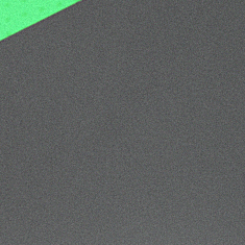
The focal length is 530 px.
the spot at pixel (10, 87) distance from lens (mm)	303
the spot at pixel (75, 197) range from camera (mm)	263
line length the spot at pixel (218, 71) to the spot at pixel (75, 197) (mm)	97
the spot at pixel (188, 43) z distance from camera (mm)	289
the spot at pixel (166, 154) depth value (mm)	263
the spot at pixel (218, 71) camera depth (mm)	277
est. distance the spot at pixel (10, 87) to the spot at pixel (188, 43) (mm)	102
